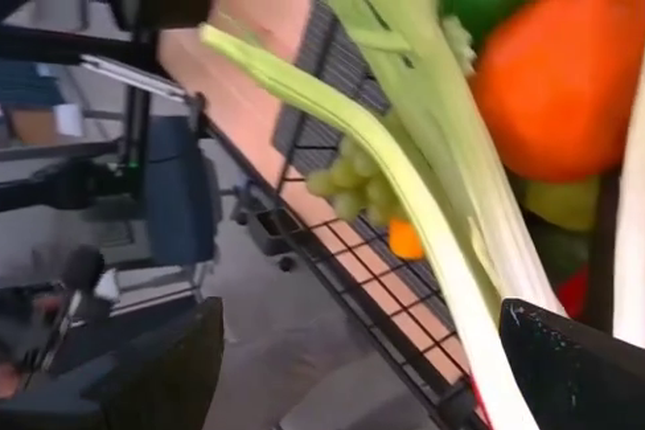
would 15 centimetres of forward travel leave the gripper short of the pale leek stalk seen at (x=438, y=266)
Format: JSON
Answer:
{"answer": false}
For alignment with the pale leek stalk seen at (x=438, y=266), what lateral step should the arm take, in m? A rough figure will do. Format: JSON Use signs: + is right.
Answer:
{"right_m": 0.04}
